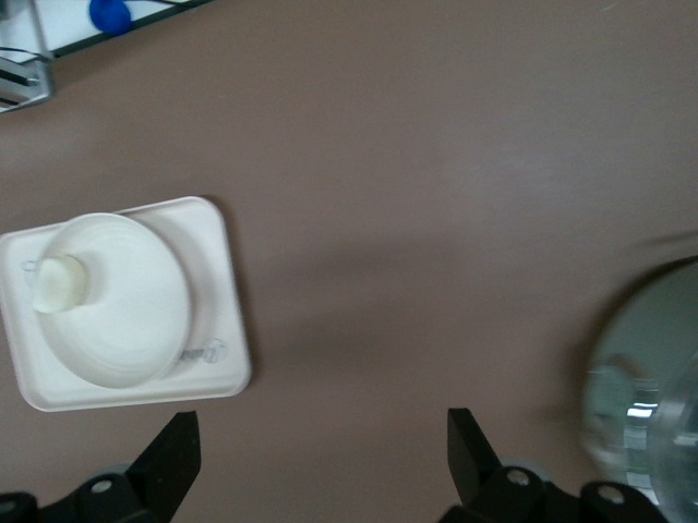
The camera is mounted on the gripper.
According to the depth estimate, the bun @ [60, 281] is 454 millimeters from the camera.
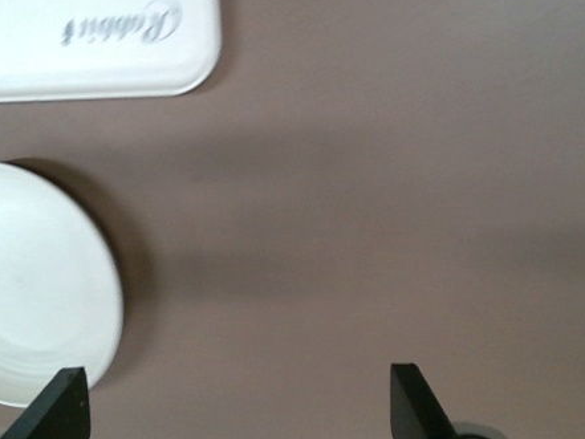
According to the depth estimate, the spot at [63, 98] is 351 millimeters from the camera.
